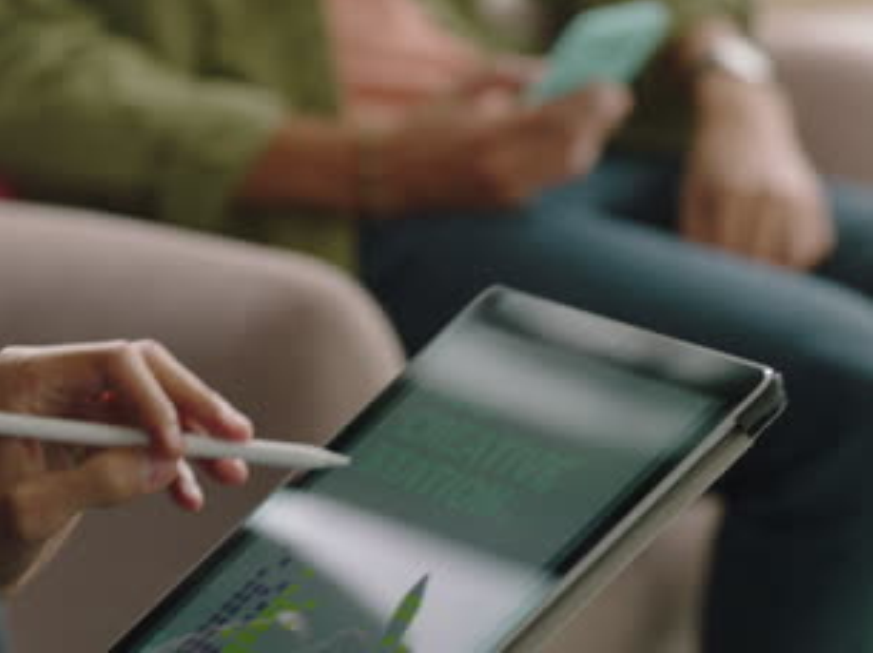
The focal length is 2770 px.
From the look of it, the smartphone @ (x=603, y=49) is 1.83 m from the camera.
From the look of it, the white stylus is 1.14 m from the camera.
From the look of it, the wristwatch is 2.04 m from the camera.
